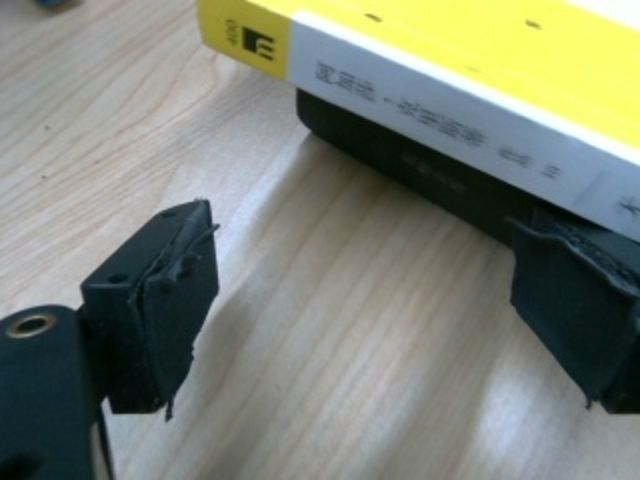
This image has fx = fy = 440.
Distance of the point at (547, 133) from the lens in cm?
Answer: About 6.8 cm
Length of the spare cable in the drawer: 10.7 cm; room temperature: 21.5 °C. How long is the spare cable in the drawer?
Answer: The spare cable in the drawer is 10.7 cm long.
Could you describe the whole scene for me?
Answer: A pair of worn black gripper fingers reaches over a pale surface with a wood grain. Toward the upper right, a yellow item with a white printed side sits on top of a black object with a rounded corner. A small part of something dark is also visible at the top left edge.
Say how far the point at (615, 171) is from the spot near (433, 165). In cm, please.
Answer: About 4.7 cm
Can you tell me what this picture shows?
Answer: It shows two black gripper fingers over a light wood-grain surface, near a yellow and white box-like item resting on a dark object.
Is it the point at (125, 89) or the spot near (433, 165) that's closer to the camera?
Answer: The spot near (433, 165)
How far into the scene is the point at (201, 133), counting from the camera in cm?
Answer: About 13.5 cm
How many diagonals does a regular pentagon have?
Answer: A regular pentagon has five diagonals.
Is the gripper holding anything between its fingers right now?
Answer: No, the gripper's fingers are open with nothing held between them.
